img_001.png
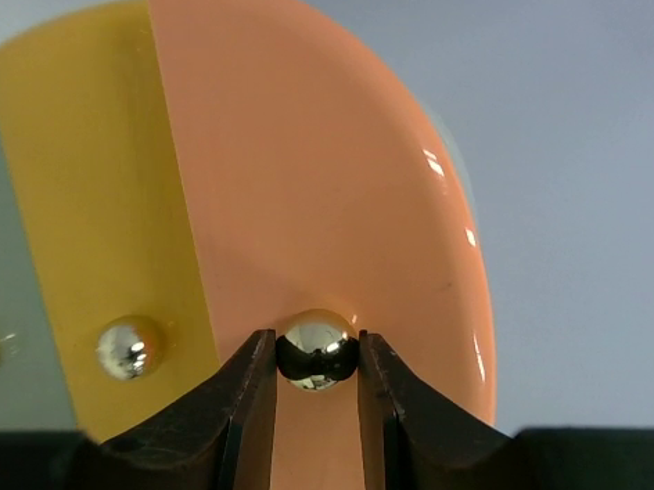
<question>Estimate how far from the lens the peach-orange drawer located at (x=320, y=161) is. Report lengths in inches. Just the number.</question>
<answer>6.1</answer>
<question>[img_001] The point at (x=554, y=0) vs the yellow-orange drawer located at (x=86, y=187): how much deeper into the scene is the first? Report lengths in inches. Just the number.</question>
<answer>10.9</answer>
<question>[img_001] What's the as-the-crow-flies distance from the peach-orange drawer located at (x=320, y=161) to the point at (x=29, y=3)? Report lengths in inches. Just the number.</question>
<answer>11.2</answer>
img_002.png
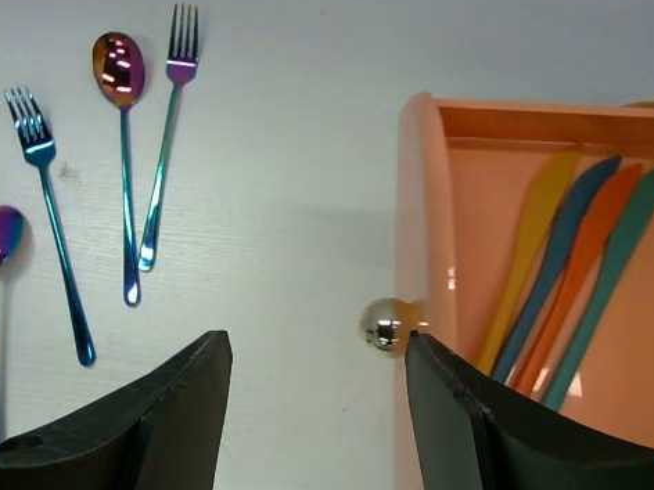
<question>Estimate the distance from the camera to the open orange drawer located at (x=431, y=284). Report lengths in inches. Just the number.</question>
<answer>6.6</answer>
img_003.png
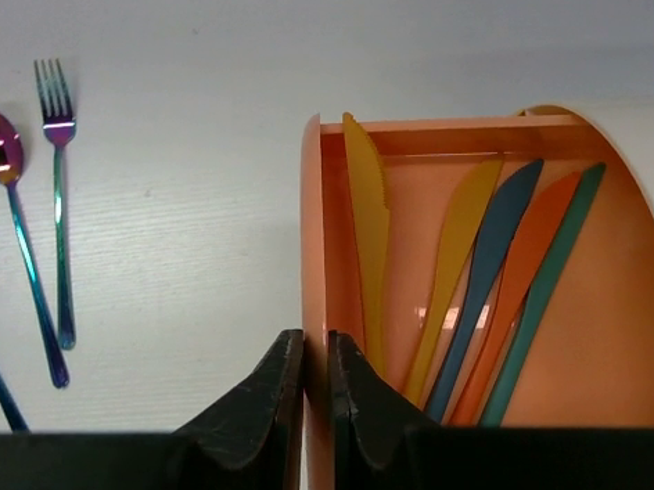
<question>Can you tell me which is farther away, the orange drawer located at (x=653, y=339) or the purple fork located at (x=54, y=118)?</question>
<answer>purple fork</answer>
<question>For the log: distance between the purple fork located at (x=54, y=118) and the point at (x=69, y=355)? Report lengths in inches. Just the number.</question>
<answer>6.9</answer>
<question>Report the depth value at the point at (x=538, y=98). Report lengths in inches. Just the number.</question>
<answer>16.4</answer>
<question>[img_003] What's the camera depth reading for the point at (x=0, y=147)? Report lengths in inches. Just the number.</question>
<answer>15.0</answer>
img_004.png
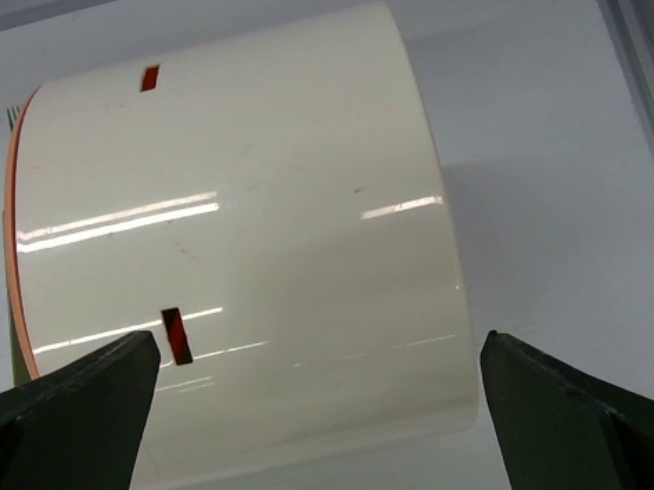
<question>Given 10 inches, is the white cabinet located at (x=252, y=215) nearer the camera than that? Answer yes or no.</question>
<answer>yes</answer>
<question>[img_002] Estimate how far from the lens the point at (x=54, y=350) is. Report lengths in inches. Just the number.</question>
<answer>14.9</answer>
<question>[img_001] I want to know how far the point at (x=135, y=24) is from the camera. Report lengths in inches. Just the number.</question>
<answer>6.8</answer>
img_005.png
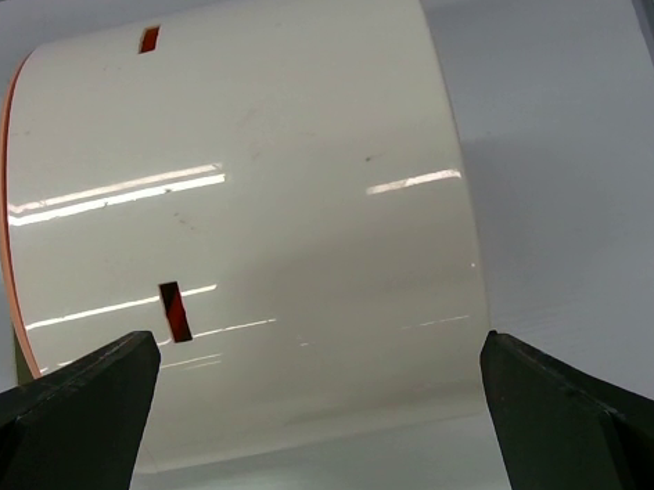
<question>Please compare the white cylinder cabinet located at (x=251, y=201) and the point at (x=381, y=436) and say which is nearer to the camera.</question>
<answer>white cylinder cabinet located at (x=251, y=201)</answer>
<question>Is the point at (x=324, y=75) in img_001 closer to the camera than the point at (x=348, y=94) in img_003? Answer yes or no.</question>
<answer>yes</answer>
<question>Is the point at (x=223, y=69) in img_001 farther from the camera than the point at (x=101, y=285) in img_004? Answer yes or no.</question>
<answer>no</answer>
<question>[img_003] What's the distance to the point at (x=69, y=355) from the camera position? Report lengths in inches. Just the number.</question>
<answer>14.9</answer>
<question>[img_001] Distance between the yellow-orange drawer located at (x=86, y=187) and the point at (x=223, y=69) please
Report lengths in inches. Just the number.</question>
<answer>2.7</answer>
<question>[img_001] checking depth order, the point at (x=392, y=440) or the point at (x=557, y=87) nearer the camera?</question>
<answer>point at (x=392, y=440)</answer>
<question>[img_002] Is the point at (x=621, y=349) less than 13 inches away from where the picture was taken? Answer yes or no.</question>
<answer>yes</answer>
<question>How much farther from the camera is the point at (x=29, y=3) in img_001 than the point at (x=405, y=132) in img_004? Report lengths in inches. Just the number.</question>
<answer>5.4</answer>
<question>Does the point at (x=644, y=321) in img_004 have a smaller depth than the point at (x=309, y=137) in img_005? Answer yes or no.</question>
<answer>no</answer>
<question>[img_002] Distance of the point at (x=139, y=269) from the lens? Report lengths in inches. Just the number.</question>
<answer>15.6</answer>
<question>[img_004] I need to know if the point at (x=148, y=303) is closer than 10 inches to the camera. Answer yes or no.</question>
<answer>yes</answer>
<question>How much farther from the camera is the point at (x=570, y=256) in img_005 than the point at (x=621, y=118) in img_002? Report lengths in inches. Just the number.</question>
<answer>6.9</answer>
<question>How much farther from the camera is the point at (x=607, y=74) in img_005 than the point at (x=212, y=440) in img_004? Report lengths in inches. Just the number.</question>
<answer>9.2</answer>
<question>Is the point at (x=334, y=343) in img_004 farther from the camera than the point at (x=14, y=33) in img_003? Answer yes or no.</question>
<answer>no</answer>
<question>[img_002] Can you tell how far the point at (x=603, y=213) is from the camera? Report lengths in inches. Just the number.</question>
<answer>9.4</answer>
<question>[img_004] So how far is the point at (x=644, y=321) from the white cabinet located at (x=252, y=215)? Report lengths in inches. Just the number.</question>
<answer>13.2</answer>
